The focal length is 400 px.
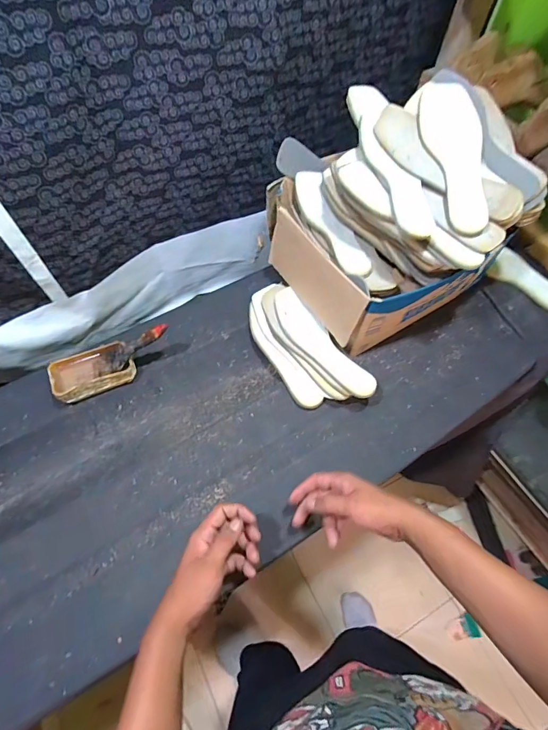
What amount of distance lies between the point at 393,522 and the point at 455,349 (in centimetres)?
40.0

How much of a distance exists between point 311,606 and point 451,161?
4.318ft

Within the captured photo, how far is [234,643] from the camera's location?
1267mm

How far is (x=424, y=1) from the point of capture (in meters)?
0.77

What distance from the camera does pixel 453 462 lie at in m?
1.23

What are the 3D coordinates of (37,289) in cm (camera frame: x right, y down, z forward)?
(-46.1, -14.7, 77.3)

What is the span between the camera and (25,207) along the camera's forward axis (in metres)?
0.64

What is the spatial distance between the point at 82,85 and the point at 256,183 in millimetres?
392

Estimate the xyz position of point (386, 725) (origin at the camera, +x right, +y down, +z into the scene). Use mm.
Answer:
(88, 283, 311)

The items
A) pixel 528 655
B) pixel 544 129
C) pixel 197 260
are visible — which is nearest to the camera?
pixel 528 655

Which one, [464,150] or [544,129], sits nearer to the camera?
[464,150]

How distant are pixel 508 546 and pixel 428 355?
111.0 centimetres

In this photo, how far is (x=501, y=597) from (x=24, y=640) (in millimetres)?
586

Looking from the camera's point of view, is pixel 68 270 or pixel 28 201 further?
pixel 68 270

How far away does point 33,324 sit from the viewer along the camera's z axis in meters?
0.79

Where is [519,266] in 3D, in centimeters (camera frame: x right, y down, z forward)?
(51.2, -20.5, 82.8)

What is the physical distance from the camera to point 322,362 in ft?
2.21

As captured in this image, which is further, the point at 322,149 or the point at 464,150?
the point at 322,149

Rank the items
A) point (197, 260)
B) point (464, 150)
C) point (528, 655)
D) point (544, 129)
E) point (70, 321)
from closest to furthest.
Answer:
point (528, 655) → point (464, 150) → point (544, 129) → point (70, 321) → point (197, 260)

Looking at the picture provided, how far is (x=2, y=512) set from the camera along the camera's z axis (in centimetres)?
61.8

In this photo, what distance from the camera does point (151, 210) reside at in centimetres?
81.3

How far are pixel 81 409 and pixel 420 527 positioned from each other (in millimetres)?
546

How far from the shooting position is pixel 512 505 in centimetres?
110.3
